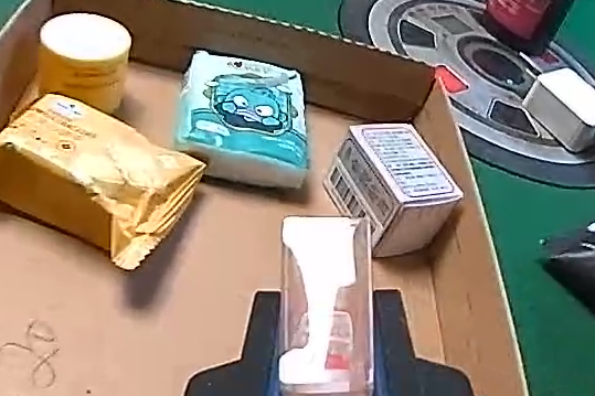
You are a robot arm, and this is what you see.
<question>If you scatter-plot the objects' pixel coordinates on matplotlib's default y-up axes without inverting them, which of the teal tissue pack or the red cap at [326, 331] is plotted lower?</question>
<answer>the teal tissue pack</answer>
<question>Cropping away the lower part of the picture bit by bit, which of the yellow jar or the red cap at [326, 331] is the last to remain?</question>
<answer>the yellow jar</answer>
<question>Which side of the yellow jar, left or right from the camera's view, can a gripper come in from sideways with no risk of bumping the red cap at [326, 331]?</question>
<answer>left</answer>
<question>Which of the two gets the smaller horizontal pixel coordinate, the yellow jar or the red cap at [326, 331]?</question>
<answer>the yellow jar</answer>
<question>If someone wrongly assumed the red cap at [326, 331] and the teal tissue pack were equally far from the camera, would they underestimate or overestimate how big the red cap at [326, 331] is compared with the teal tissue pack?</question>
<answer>overestimate</answer>
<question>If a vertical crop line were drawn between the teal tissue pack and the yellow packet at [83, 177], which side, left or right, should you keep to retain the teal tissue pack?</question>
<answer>right</answer>
